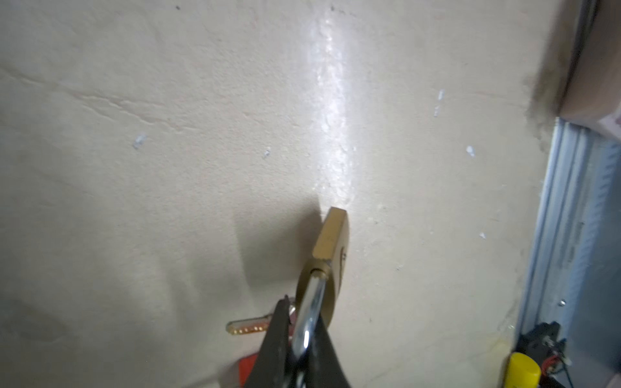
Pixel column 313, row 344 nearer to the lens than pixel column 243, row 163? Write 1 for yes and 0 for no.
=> 1
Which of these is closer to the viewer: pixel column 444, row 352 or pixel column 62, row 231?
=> Pixel column 62, row 231.
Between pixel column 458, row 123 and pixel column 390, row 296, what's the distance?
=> About 12.8 cm.
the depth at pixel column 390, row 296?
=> About 16.8 cm.
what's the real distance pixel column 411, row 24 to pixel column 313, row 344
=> About 15.2 cm.
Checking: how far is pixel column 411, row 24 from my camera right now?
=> About 12.1 cm.
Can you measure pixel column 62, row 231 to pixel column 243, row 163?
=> About 7.6 cm.
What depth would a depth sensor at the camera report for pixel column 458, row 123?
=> About 15.0 cm.
